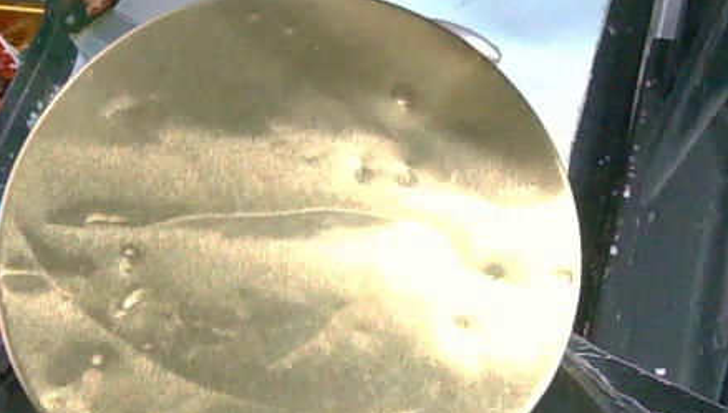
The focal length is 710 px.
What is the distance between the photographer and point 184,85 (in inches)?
4.11

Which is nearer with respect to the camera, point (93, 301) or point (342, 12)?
point (93, 301)

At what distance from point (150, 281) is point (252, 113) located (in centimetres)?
2.9

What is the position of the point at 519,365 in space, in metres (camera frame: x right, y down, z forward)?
(0.020, 0.020, 0.092)

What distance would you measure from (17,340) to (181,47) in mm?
49

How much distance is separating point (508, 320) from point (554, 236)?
0.047 ft

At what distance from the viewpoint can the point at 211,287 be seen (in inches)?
3.64

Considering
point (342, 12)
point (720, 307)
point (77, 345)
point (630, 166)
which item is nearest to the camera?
point (77, 345)

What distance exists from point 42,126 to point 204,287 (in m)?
0.035

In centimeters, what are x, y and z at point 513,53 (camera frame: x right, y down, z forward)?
(8.4, -8.7, 41.8)

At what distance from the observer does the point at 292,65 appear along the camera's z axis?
0.108 m

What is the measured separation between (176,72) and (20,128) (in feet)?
1.096

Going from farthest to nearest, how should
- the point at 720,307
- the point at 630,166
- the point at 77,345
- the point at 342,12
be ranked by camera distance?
the point at 630,166
the point at 720,307
the point at 342,12
the point at 77,345

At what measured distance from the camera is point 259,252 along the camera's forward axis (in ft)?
0.311

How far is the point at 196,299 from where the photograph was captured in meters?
0.092

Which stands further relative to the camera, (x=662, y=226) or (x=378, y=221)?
(x=662, y=226)

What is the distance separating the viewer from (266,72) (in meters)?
0.107

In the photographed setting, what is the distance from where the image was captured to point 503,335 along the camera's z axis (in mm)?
93

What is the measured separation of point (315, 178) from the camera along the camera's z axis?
0.328 feet

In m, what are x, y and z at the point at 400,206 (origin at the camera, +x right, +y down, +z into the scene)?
(0.005, 0.000, 0.099)

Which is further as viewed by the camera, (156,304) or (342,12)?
(342,12)

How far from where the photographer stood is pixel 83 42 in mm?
463

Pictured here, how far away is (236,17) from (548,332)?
0.214 feet
